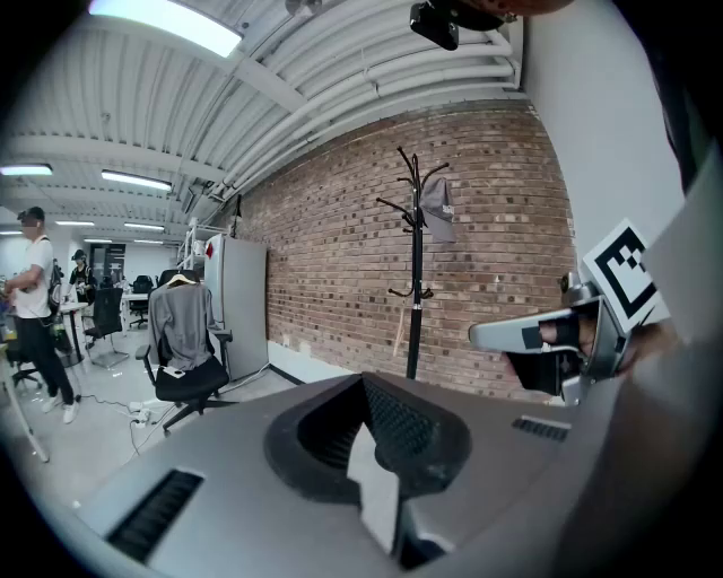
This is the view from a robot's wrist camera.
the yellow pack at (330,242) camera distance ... Not visible.
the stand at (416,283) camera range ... 0.8 metres.
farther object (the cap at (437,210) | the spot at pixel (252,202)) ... The spot at pixel (252,202).
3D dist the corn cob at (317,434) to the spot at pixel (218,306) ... Not in this picture.
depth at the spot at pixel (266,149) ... 1.5 metres.
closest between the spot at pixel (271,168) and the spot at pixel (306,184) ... The spot at pixel (306,184).
